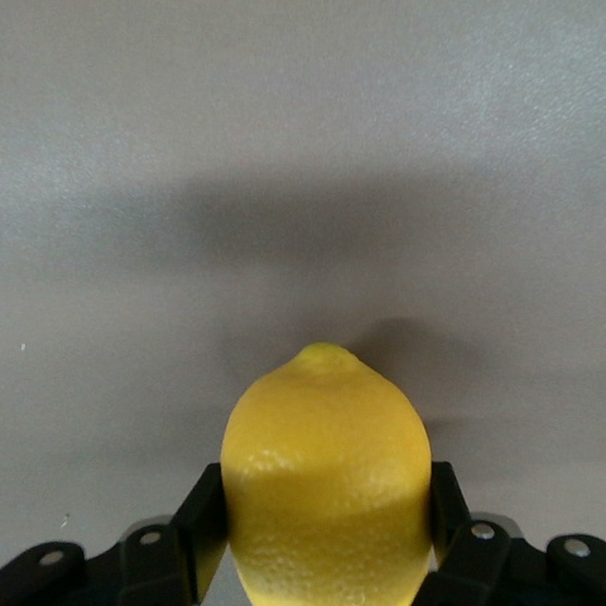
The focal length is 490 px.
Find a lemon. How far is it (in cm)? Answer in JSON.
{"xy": [326, 455], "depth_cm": 12.4}
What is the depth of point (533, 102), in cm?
14.6
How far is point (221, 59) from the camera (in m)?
0.152
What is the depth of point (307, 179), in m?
0.160
